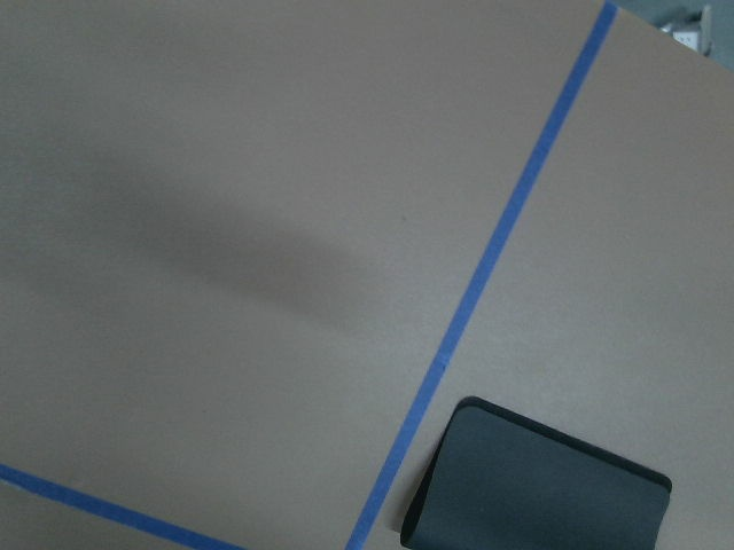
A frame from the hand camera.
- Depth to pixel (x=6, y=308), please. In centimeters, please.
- Around 29.6 cm.
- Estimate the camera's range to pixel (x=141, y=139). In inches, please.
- Around 11.7 in.
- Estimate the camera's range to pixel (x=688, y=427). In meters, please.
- Around 0.361 m.
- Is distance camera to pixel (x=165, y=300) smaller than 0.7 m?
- Yes.
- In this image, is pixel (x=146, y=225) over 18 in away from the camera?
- No.
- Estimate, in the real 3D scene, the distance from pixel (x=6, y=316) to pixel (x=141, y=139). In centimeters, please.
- Around 12.6 cm.
